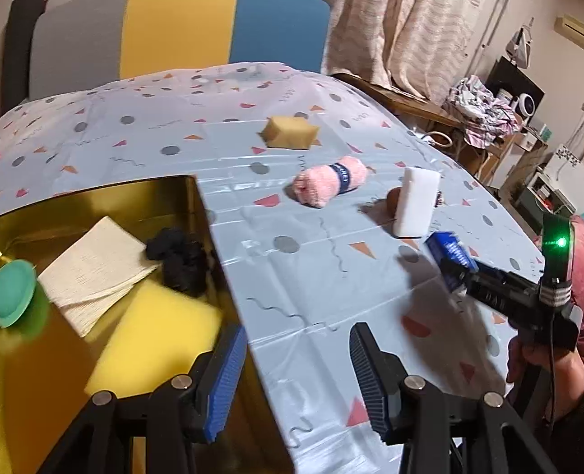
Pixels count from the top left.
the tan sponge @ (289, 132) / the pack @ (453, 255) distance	12.3 in
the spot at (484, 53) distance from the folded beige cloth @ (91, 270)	97.7 in
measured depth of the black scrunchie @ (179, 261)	8.7 in
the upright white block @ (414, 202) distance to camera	13.5 in
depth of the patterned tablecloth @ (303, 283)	10.6 in
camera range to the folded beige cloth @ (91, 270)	7.6 in
